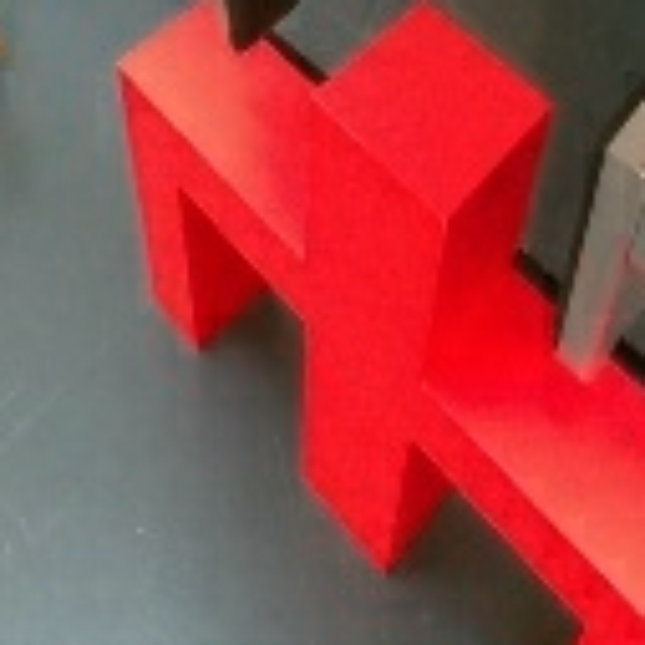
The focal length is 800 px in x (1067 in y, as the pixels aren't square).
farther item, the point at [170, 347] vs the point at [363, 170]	the point at [170, 347]
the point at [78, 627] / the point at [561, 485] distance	12.0 cm
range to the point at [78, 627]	19.4 cm
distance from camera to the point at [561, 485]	13.9 cm
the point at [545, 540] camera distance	14.0 cm
